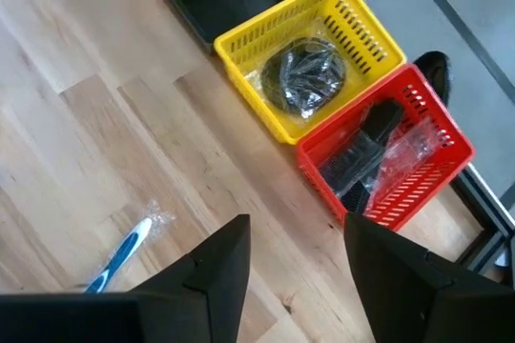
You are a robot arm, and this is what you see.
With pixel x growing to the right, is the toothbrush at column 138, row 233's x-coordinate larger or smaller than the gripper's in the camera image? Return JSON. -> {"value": "smaller"}
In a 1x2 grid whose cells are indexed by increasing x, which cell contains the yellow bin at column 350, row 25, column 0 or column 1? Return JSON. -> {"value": "column 1"}
